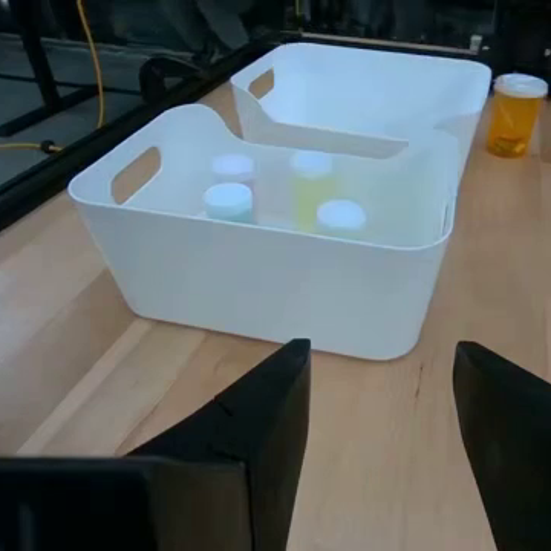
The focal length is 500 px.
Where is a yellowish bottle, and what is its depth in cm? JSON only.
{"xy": [312, 166], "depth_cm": 31.3}
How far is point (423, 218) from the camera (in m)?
0.331
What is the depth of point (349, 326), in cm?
25.2
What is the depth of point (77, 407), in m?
0.240
